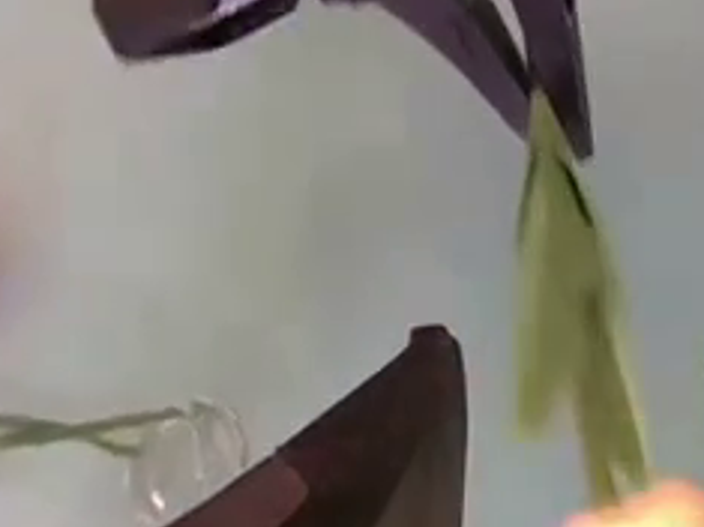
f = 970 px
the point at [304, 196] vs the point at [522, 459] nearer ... The point at [522, 459].
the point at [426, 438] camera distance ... 3 inches.
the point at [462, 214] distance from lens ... 15 inches.
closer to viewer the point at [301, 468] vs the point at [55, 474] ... The point at [301, 468].
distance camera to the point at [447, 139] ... 16 inches.
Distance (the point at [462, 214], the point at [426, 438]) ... 13 inches.
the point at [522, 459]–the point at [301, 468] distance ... 12 inches.
